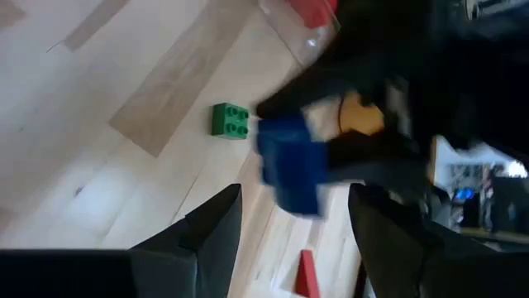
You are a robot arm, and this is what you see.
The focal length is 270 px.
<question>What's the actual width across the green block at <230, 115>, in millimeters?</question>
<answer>Approx. 35 millimeters.</answer>
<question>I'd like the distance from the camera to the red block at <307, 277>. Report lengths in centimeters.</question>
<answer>Approx. 37.3 centimeters.</answer>
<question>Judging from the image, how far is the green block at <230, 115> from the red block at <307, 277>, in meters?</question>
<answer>Approx. 0.255 meters.</answer>
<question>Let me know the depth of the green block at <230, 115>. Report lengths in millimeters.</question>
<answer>Approx. 264 millimeters.</answer>
